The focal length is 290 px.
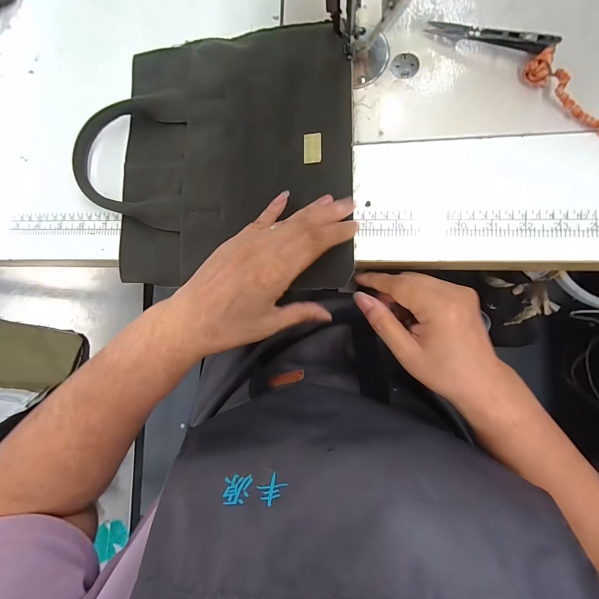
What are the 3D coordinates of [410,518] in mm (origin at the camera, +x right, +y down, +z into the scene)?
(62, 122, 160)

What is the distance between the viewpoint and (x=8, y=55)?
0.33 meters

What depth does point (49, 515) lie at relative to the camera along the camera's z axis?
205mm

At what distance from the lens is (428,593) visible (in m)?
0.14

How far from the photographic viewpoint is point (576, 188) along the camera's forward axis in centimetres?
23.2

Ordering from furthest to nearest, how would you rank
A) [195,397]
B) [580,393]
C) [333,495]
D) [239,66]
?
[580,393], [195,397], [239,66], [333,495]

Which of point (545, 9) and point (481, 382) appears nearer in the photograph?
point (481, 382)

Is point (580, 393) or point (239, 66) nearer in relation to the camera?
point (239, 66)

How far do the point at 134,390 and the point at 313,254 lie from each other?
161mm

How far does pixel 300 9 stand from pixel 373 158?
0.554 ft

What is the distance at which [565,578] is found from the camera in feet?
0.49

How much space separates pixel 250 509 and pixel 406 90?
1.136 ft

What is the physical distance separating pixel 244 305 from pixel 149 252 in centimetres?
13.3

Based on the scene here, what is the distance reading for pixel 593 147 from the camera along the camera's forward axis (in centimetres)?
22.9

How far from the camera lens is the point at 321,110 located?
0.26 meters

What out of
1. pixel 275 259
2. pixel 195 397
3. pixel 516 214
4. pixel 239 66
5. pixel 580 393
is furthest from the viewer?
pixel 580 393

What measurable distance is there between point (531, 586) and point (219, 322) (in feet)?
0.74

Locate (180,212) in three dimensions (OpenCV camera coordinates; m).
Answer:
(-0.110, -0.081, 0.265)

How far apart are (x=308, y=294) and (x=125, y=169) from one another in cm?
28.8

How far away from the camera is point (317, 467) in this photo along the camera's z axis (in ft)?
0.60

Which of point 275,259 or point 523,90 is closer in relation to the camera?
point 275,259

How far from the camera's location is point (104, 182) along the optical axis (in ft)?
0.93

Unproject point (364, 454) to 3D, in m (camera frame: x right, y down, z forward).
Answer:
(0.044, 0.105, 0.194)
